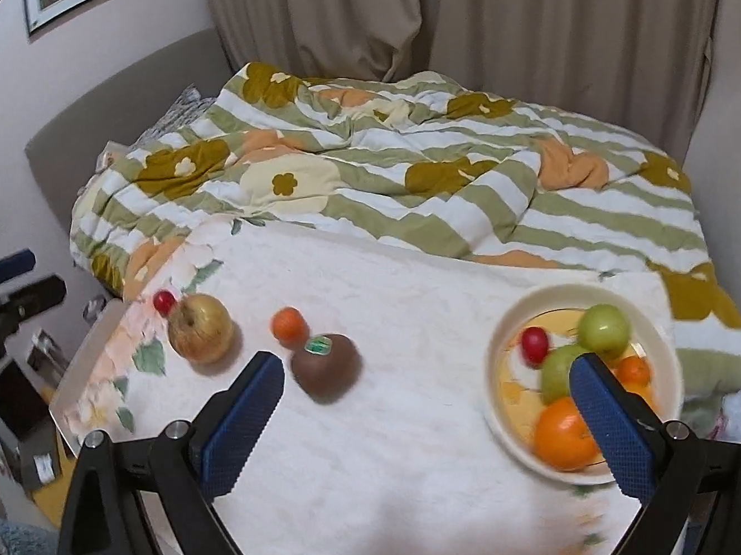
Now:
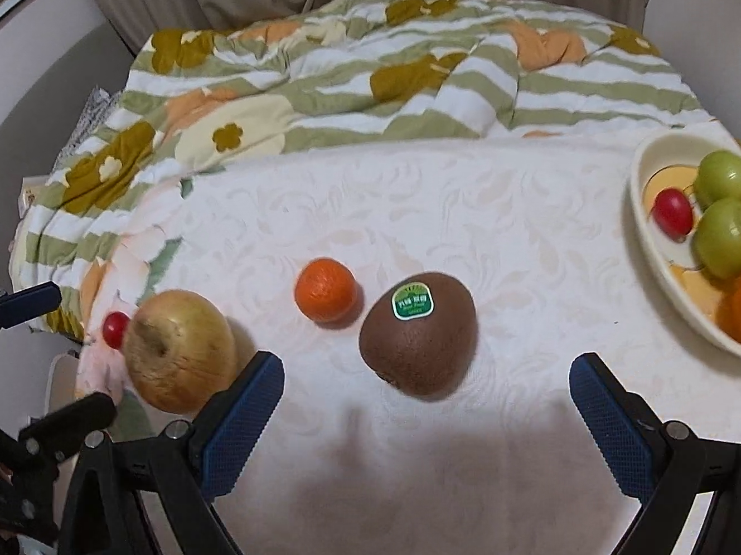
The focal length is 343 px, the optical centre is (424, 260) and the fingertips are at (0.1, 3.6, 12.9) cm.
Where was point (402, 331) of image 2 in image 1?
[307, 357]
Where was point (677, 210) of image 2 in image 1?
[532, 345]
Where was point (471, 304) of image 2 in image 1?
[357, 361]
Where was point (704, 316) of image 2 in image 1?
[503, 425]
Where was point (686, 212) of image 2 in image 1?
[541, 348]
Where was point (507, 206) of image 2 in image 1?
[413, 310]
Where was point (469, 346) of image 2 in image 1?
[343, 381]
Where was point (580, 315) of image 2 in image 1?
[423, 390]
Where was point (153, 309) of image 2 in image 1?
[193, 301]
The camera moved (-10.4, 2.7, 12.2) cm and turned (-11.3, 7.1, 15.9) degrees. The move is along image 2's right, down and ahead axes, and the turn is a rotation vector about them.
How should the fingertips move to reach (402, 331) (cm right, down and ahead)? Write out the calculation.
Match in image 1: (307, 357)
Lens distortion: too large to triangulate
Depth ≈ 14.9 cm
Right of the camera = (x - centre x) * depth / focal length = (402 - 424) * 14.9 / 343 = -1.0 cm
Down from the camera = (y - centre y) * depth / focal length = (331 - 260) * 14.9 / 343 = 3.1 cm
From the fingertips = (right, down, depth) - fingertips = (-1.0, 3.1, 14.9) - (0.1, 3.6, 12.9) = (-1.1, -0.5, 2.0) cm
Between the fingers? no
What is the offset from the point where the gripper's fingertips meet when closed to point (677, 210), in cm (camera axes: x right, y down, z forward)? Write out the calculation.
Match in image 1: (532, 345)
Lens distortion: too large to triangulate
Depth ≈ 18.3 cm
Right of the camera ≈ 17.0 cm
Down from the camera ≈ -3.3 cm
From the fingertips = (right, down, depth) - fingertips = (17.0, -3.3, 18.3) - (0.1, 3.6, 12.9) = (16.9, -6.9, 5.4) cm
Between the fingers? no
